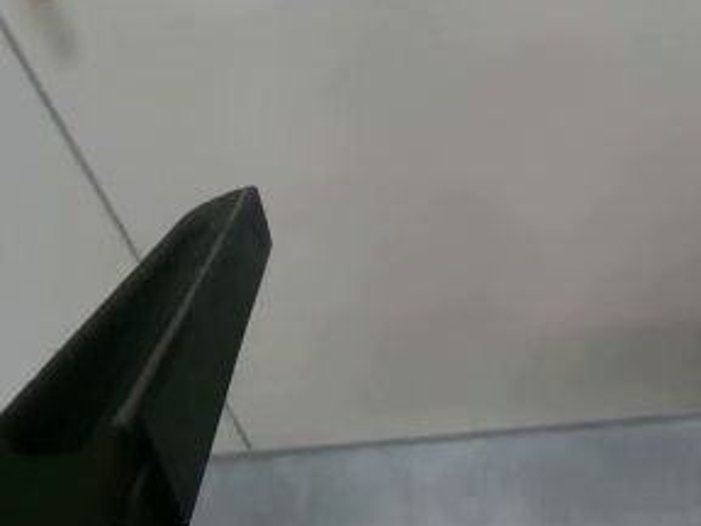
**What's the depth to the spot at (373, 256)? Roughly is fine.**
Around 48 centimetres.

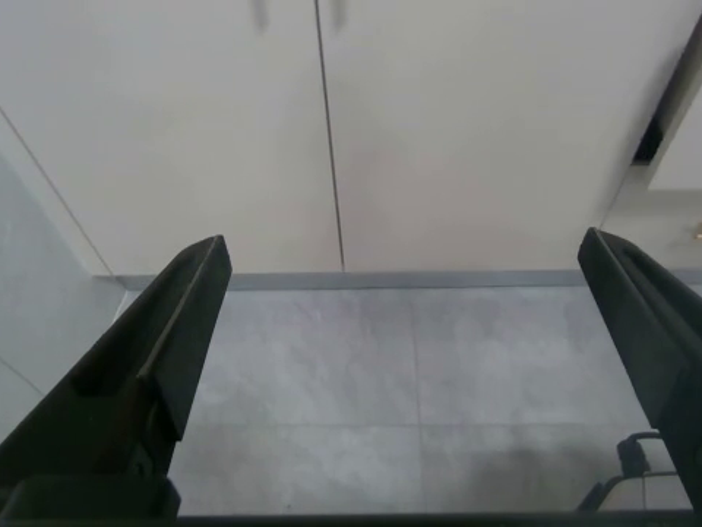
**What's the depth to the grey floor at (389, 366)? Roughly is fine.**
Around 83 centimetres.

